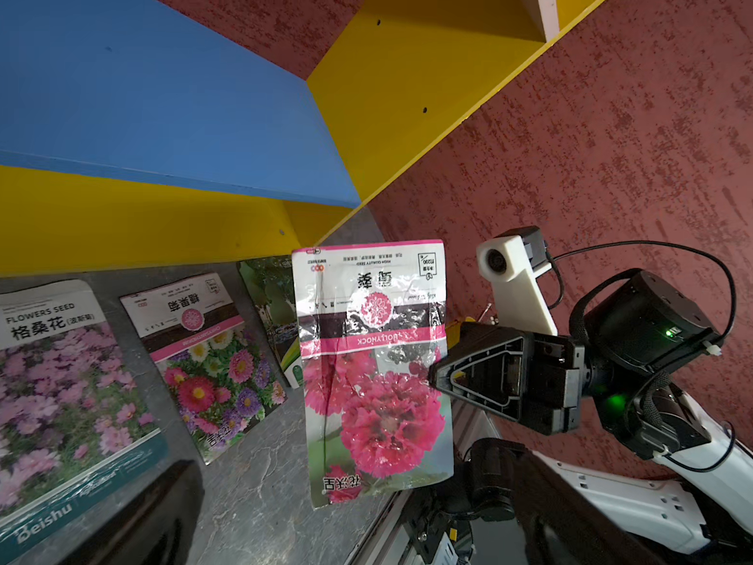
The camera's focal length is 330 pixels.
Left or right: which direction should I push the blue board at (90, 87) to widen its gap from the photo's centre line?
left

If this photo were flipped vertically, which side would the blue board at (90, 87) be on, right or left?
left

